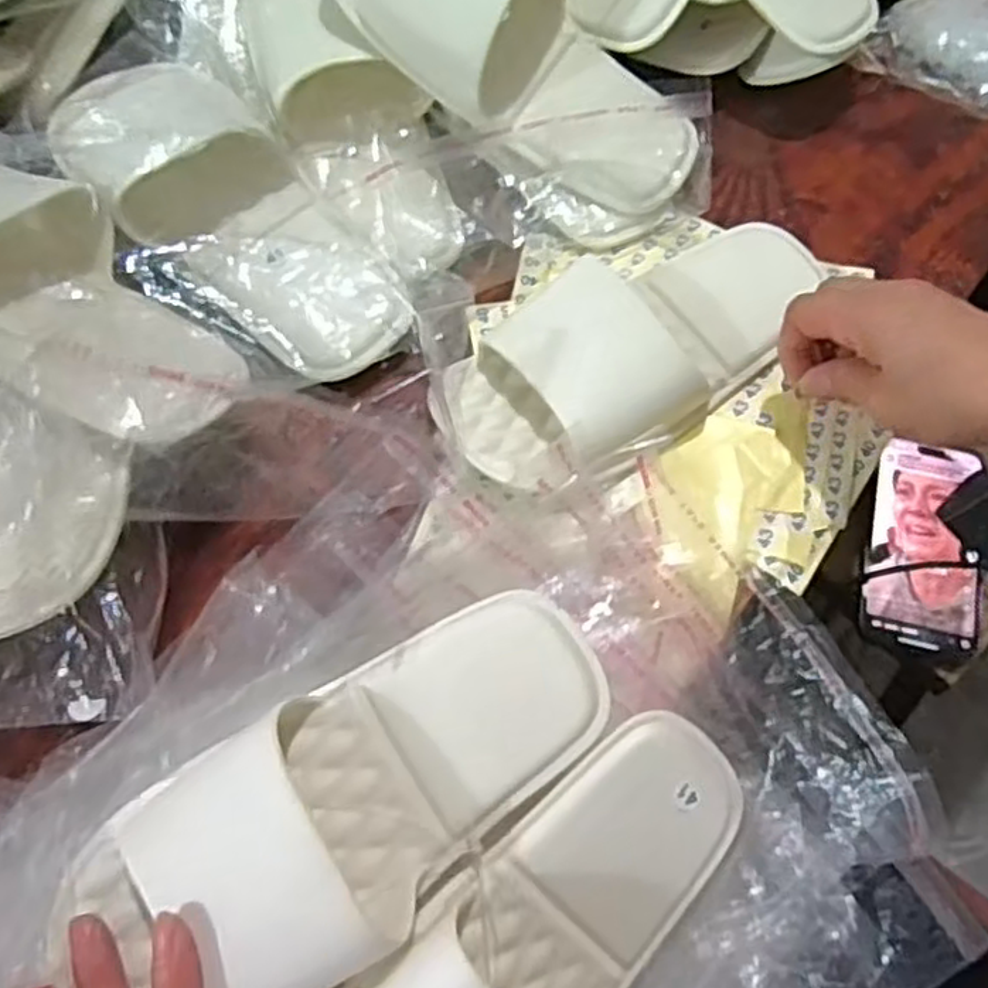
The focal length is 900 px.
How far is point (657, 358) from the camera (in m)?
0.441
